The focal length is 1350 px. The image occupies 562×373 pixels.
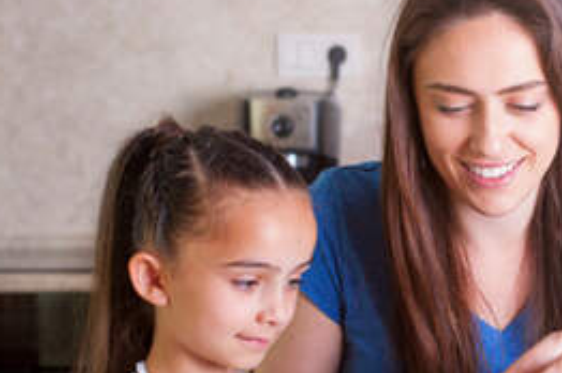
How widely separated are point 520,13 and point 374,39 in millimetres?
1820

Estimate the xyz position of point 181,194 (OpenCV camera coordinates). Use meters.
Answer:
(-0.10, 0.01, 1.44)

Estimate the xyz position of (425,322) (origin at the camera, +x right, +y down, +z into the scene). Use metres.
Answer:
(0.17, 0.16, 1.60)

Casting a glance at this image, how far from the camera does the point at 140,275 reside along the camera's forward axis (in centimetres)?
145

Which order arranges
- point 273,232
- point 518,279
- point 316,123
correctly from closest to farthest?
point 273,232, point 518,279, point 316,123

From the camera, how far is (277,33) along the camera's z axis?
3.37 m

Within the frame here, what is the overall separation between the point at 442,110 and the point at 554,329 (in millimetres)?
310

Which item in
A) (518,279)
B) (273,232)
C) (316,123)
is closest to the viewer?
(273,232)

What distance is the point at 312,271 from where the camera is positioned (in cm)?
169

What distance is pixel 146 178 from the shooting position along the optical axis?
1.48 metres

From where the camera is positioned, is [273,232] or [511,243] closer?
[273,232]

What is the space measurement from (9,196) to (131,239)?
2.01 meters

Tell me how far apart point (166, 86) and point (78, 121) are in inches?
9.2

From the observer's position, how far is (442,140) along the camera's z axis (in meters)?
1.53

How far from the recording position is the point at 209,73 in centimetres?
340

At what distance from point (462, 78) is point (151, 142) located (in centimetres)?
35

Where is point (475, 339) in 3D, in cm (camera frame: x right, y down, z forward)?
(23, 18, 160)

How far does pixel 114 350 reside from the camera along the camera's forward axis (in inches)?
59.5

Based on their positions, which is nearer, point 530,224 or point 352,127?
point 530,224

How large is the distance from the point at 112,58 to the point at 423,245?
6.37 feet

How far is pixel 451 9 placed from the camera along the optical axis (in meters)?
1.54

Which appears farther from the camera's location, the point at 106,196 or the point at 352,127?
the point at 352,127

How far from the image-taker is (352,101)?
3.33 metres
